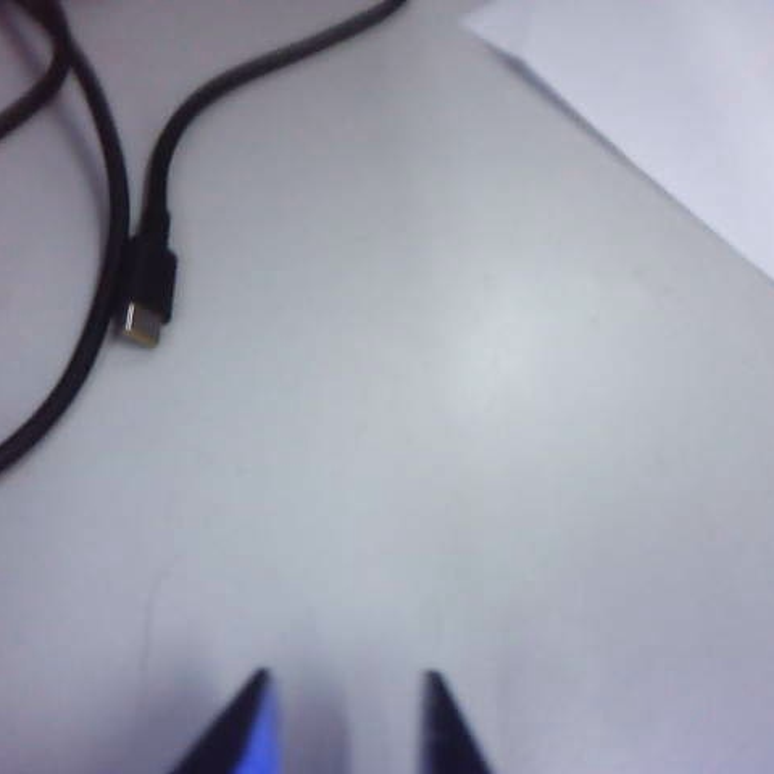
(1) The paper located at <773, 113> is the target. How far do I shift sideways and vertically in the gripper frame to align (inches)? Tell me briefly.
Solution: Shift 4.7 in to the right and 1.7 in up.
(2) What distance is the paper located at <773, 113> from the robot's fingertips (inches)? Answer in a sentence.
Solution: The Euclidean distance from the gripper fingertips to the paper located at <773, 113> is 8.7 in.
